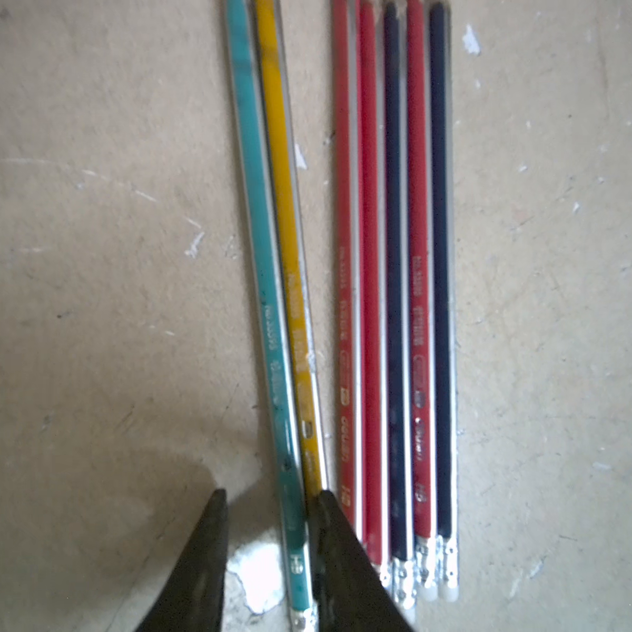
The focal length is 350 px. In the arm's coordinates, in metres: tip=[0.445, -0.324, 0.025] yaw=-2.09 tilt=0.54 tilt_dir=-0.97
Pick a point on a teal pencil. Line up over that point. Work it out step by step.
Teal pencil: at (248, 101)
Spot straight below the gripper: (266, 501)
Error right in the picture ≈ -0.006 m
Error up in the picture ≈ 0.103 m
Picture right, in the arm's axes = (cos(yaw), sin(yaw)) = (cos(-2.09), sin(-2.09)) = (-0.496, -0.868)
Picture up, in the arm's axes = (-sin(yaw), cos(yaw)) = (0.868, -0.496)
Move = error right · picture right + error up · picture up = -0.006 · (-0.496, -0.868) + 0.103 · (0.868, -0.496) = (0.092, -0.046) m
Target = tip + move = (0.445, -0.324) + (0.092, -0.046) = (0.537, -0.370) m
Distance to move = √(0.092² + (-0.046)²) = 0.103 m
Lined up already (within 0.02 m)? 0.103 ≥ 0.02, so no
